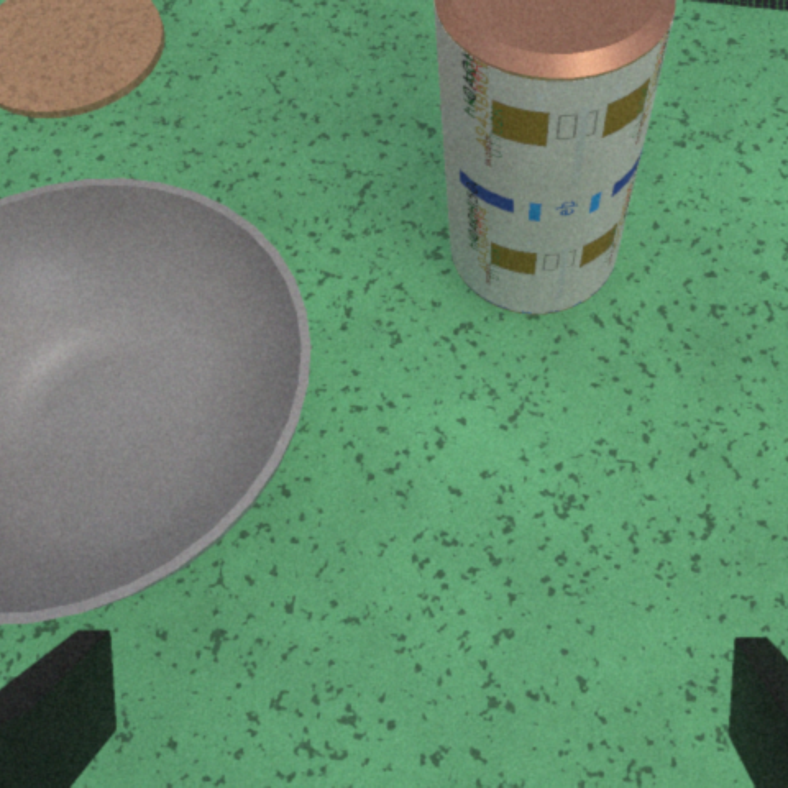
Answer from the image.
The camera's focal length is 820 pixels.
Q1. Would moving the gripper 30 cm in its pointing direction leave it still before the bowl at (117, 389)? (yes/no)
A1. No.

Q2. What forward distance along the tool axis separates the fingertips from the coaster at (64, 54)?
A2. ~26.1 cm.

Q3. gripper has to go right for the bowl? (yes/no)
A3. No.

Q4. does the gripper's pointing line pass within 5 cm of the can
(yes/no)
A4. No.

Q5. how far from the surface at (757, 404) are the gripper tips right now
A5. ~19.9 cm.

